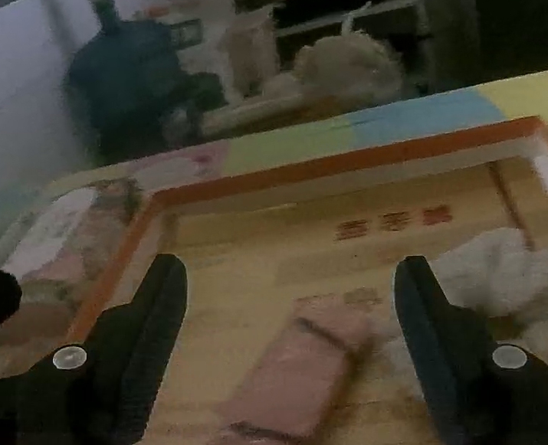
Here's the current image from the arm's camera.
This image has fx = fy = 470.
Operator: how far away is the pink pouch at (297, 384) from the scrunchie at (527, 285)
Robot: ~10.8 centimetres
Operator: how far away is the spot at pixel (531, 21) from the spot at pixel (264, 165)
Robot: ~168.5 centimetres
Operator: how far away is the spot at pixel (414, 238) from the spot at pixel (186, 110)
Robot: ~89.5 centimetres
Operator: how far away is the spot at pixel (330, 351) from the spot at pixel (503, 318)
Robot: ~8.0 centimetres
Operator: Can you tell how far the scrunchie at (527, 285) is from the camera?
Robot: ~18.4 centimetres
Operator: What's the depth to the spot at pixel (186, 110)?
Robot: ~107.9 centimetres
Operator: hey which is further back, the spot at pixel (264, 165) or the spot at pixel (330, 351)
Robot: the spot at pixel (264, 165)
